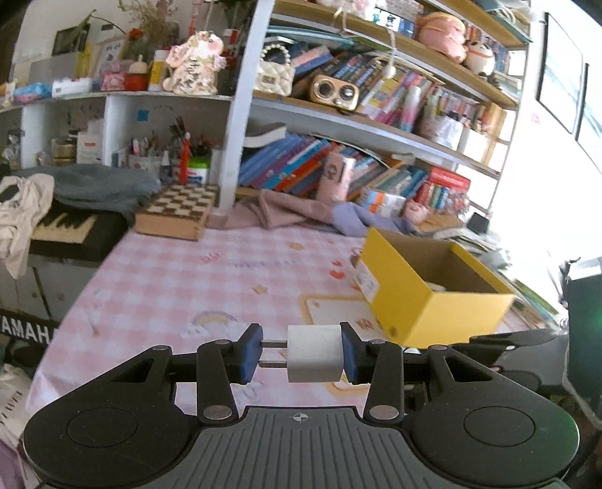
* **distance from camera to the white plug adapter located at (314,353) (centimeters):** 12.1
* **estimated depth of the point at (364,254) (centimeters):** 53.4
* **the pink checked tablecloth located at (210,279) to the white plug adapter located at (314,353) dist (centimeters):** 37.5
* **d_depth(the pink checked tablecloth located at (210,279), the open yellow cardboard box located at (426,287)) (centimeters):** 10.7
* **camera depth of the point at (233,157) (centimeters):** 70.9
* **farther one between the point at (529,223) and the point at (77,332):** point at (529,223)
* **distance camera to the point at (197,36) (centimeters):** 53.4
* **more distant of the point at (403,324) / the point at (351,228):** point at (351,228)
